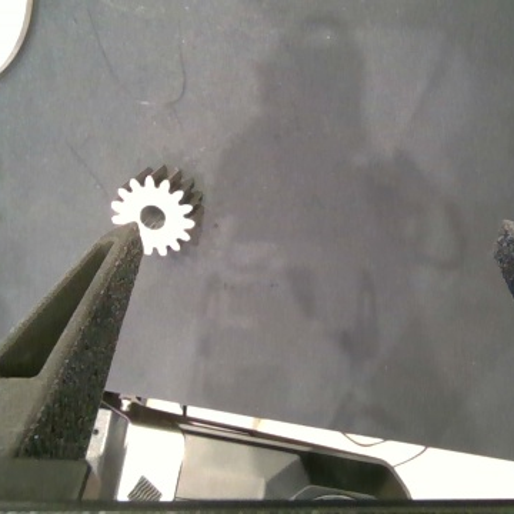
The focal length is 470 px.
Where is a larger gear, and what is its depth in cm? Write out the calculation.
Position in the image: (157, 204)
Endpoints: (130, 181), (190, 238)
Span in pixels = √((190 − 130)² + (238 − 181)²) = 83 px
Physical span ≈ 4.9 cm
Distance from the camera = focal length × physical span / span in pixels = 470 × 4.9 / 83 = 27.7 cm
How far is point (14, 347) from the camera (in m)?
0.08
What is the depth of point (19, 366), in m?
0.08
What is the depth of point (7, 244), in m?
0.33
